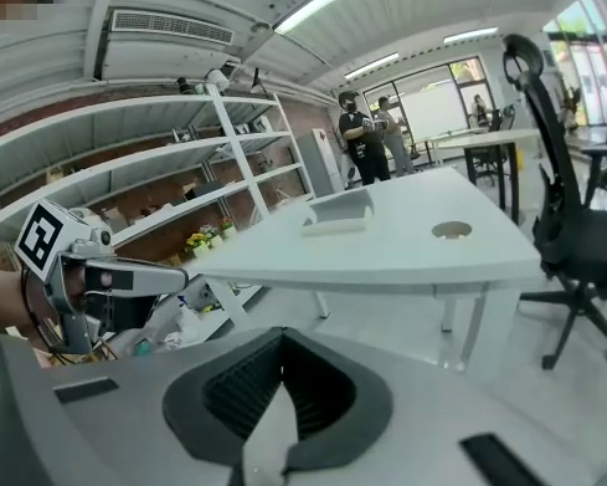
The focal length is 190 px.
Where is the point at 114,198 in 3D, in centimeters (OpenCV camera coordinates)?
(-163.7, -38.9, 114.1)

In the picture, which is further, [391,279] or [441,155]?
[441,155]

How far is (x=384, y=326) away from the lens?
0.973 meters

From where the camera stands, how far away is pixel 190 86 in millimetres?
1170

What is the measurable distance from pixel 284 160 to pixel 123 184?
8.295 ft

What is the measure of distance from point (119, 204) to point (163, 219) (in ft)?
2.536

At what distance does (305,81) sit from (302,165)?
2.742 meters

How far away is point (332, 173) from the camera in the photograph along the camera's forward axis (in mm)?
3141

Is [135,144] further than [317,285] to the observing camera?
Yes

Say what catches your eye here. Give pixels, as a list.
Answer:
- black office chair [579, 240]
- case [337, 211]

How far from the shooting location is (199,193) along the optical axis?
3.991 ft

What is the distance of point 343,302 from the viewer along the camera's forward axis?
1269 mm

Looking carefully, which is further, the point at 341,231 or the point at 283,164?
the point at 283,164

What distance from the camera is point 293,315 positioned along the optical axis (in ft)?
4.332

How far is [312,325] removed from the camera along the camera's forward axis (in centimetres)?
117.1

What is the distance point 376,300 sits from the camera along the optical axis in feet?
3.879

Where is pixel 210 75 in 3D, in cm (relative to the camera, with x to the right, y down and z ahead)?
(-89.4, -169.5, 134.5)

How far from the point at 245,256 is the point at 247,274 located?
0.314ft
